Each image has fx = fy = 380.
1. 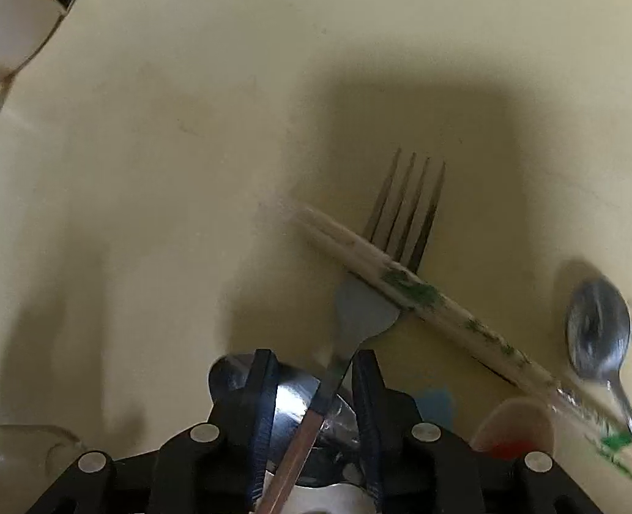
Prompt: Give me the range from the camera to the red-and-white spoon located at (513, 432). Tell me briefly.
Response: 4.1 in or so.

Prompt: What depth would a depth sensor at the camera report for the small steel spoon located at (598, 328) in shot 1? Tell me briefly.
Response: 4.1 in or so.

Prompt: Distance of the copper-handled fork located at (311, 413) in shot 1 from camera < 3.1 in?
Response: Nope.

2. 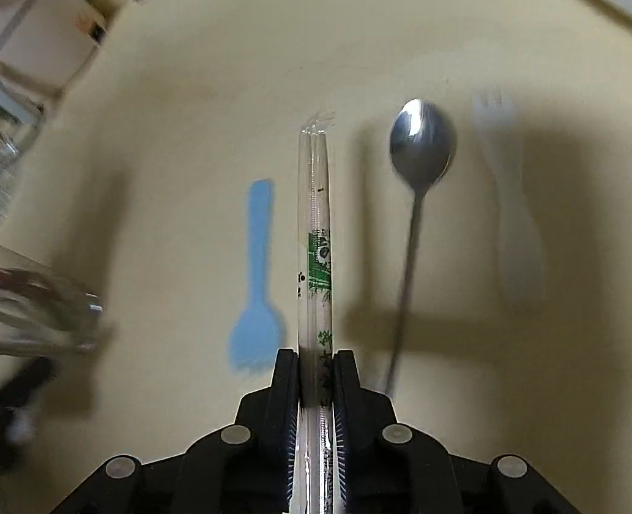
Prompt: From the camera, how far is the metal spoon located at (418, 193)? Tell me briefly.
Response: I'd estimate 7.0 in.

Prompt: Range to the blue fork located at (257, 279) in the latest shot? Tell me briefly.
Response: The depth is 7.9 in.

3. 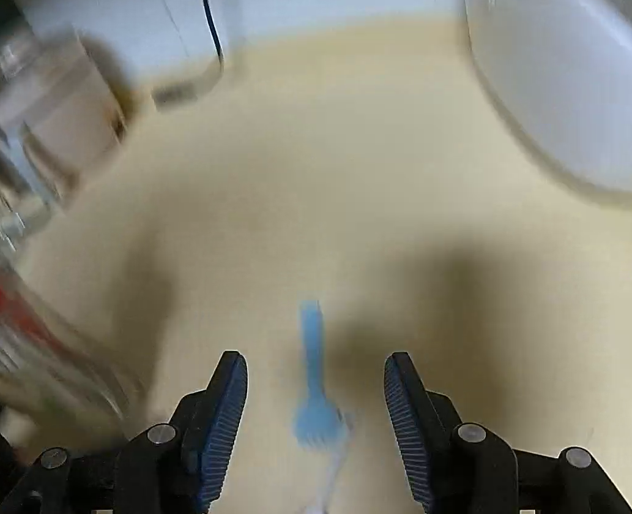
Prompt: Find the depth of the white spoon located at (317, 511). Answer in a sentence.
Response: The camera is 7.8 in from the white spoon located at (317, 511).

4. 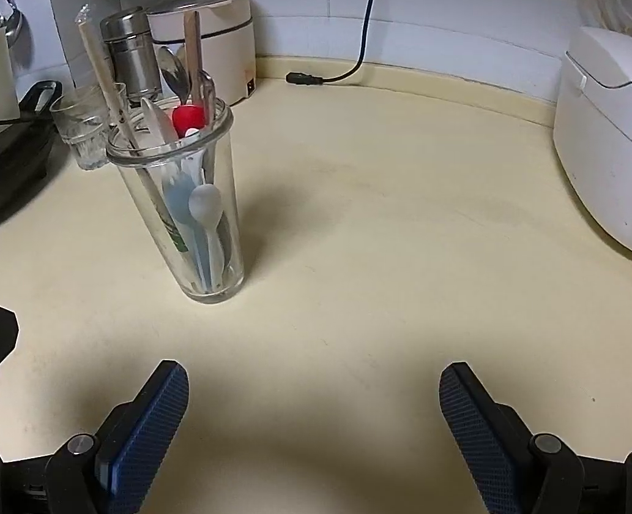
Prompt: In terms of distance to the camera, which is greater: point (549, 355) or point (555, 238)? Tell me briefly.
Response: Point (555, 238) is the more distant one.

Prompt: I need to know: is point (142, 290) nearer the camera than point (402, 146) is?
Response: Yep.

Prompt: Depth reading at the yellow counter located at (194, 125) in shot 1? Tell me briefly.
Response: It's roughly 6.7 in from the lens.

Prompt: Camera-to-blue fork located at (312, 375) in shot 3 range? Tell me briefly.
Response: It's 9.9 in away.

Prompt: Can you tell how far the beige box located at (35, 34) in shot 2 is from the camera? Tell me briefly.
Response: I'd estimate 12.4 in.

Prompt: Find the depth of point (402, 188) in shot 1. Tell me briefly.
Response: Looks like 5.5 in.

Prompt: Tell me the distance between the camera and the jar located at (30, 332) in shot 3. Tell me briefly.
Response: It's roughly 6.8 in from the lens.

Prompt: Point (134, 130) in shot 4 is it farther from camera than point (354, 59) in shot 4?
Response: Nope.

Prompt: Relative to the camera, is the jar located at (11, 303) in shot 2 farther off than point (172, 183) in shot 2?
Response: Nope.

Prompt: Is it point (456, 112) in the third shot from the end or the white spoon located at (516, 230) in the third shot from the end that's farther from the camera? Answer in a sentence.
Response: It would be point (456, 112) in the third shot from the end.

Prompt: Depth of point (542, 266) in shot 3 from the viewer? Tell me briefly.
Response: Estimated at 10.1 in.

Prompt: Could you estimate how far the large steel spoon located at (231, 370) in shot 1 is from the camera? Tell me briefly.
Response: Somewhere near 5.1 in.

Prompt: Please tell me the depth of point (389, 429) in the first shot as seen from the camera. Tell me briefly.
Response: It's 3.2 in away.

